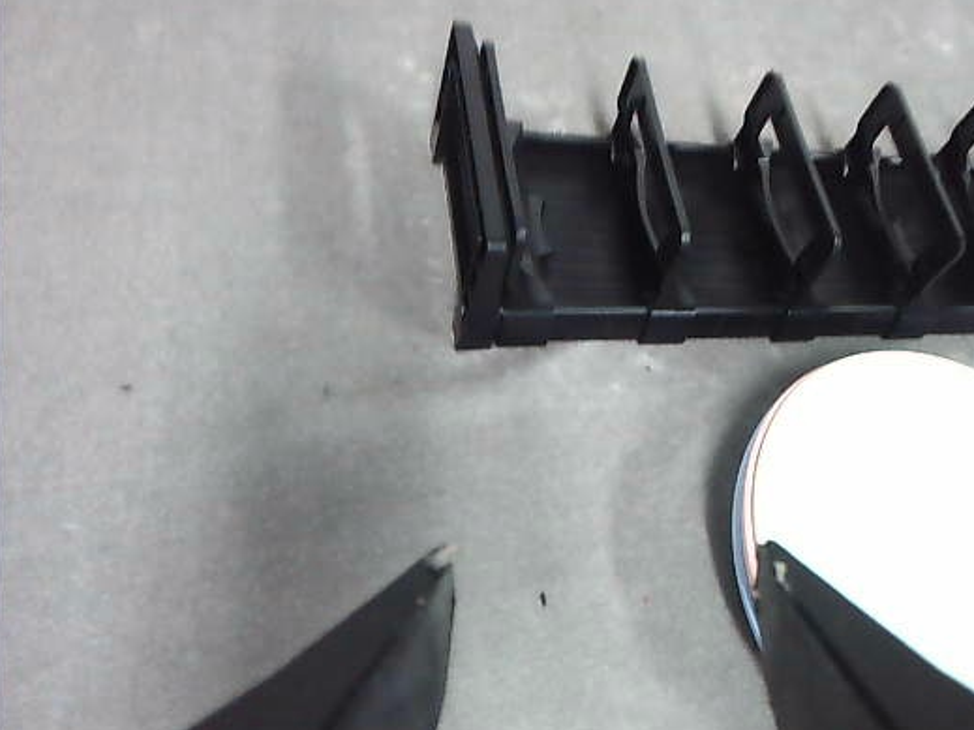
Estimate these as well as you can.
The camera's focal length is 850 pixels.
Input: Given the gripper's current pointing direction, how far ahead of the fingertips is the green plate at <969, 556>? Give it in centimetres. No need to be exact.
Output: approx. 24 cm
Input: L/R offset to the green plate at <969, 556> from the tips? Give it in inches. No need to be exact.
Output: 7 in to the right
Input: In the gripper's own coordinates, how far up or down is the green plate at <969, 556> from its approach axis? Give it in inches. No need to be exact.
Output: 6 in down
